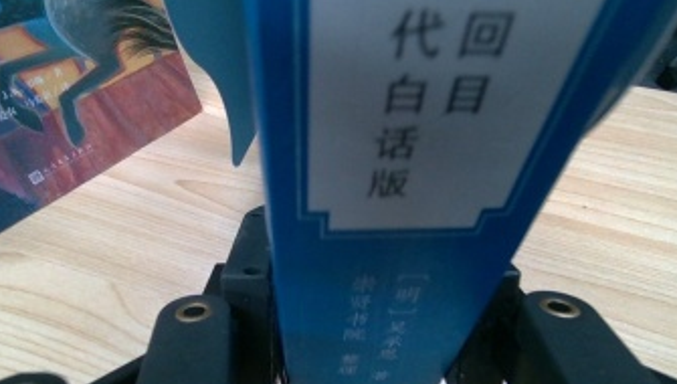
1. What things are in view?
Blue item with Chinese text, illustrated cover, black gripper, wooden surface
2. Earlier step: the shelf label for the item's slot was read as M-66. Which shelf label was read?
M-66
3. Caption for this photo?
A black gripper holds a blue item with Chinese text above a light wooden surface.
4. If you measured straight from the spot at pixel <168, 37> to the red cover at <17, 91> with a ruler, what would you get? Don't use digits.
Eight centimetres.
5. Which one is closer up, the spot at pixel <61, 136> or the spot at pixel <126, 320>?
The spot at pixel <126, 320>.
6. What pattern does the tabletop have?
Light wood grain
